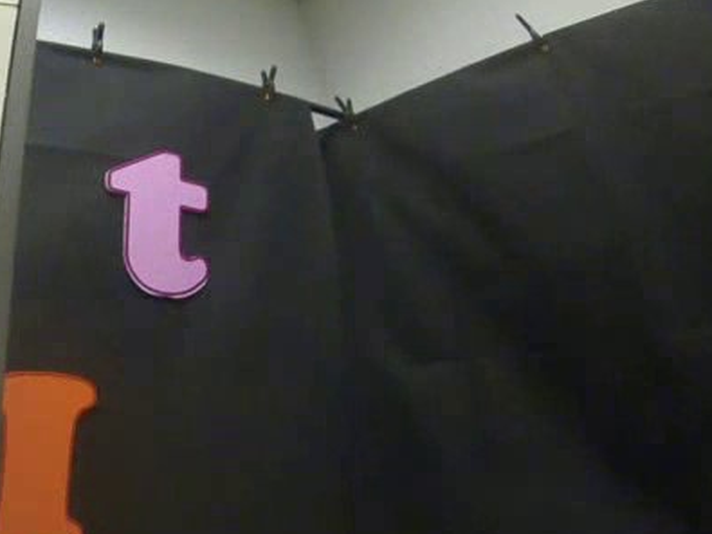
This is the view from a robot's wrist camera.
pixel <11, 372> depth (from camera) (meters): 0.735
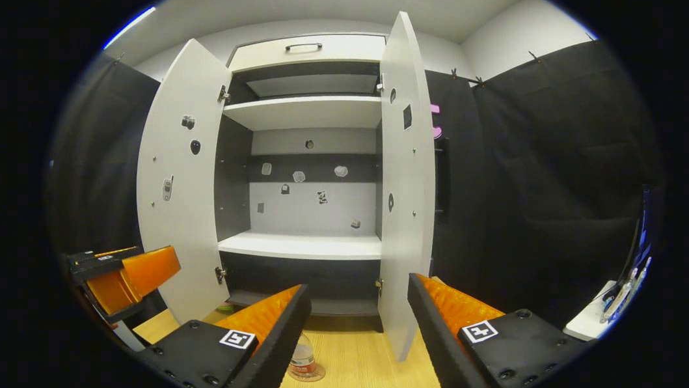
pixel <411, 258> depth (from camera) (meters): 0.303
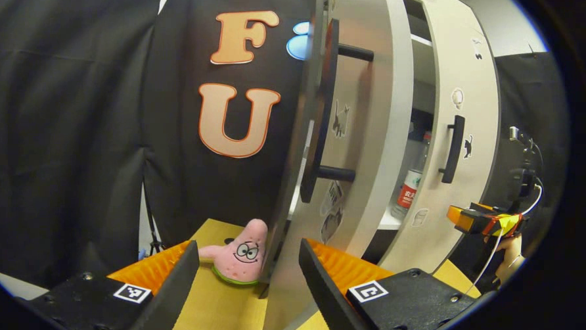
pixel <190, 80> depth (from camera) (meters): 0.711
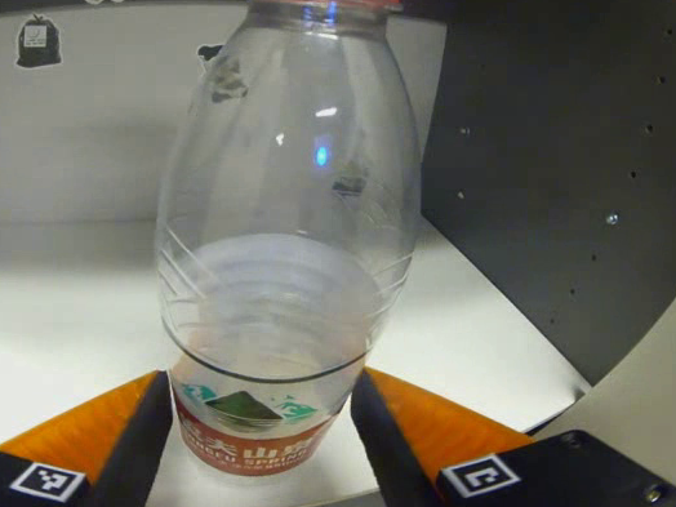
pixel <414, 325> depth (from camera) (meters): 0.279
